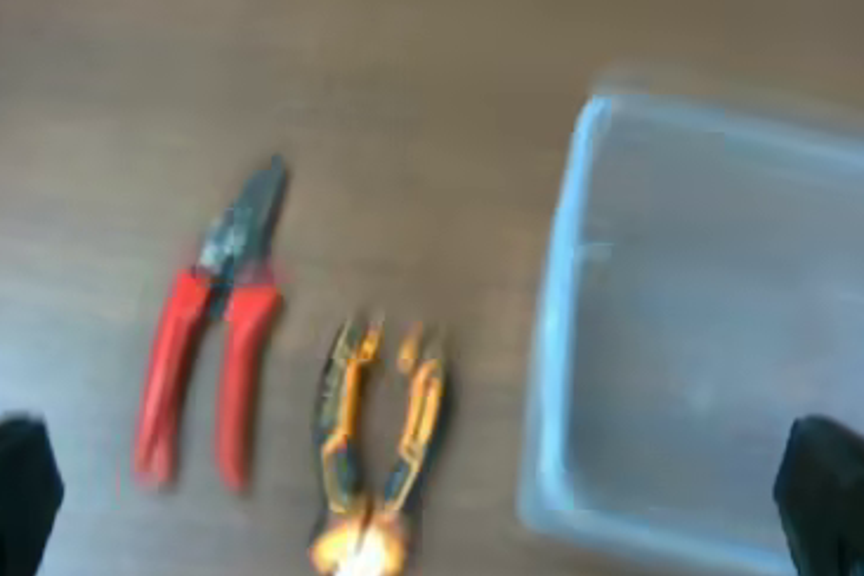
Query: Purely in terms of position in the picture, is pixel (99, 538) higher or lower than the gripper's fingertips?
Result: lower
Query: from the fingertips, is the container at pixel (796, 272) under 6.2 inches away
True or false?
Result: false
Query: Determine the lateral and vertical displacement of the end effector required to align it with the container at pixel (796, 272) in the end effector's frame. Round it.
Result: 8 inches to the right, 6 inches down
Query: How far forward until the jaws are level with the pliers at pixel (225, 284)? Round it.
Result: 9 inches
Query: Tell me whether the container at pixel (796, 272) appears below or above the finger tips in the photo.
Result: above
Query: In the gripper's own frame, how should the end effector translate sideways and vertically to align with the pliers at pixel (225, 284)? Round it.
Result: 4 inches to the left, 5 inches down
